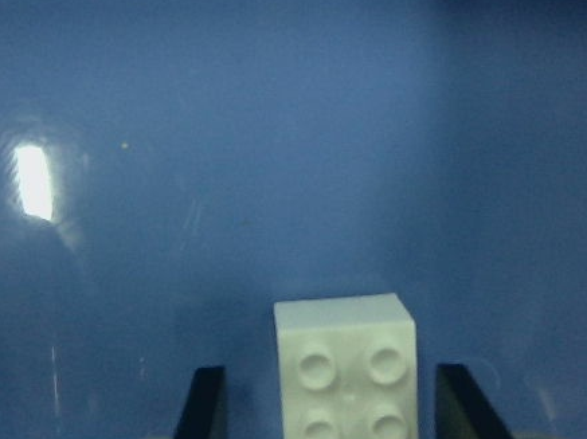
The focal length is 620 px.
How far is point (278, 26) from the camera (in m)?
0.151
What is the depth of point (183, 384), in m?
0.163
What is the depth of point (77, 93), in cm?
15.1
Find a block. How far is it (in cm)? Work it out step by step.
Pixel: (347, 349)
Edges: (280, 381), (417, 371)
Span in the image = √((417 − 280)² + (381 − 371)²) = 137 px
Actual span ≈ 3.1 cm
Depth = focal length × actual span ÷ span in the image = 620 × 3.1 ÷ 137 = 14.0 cm
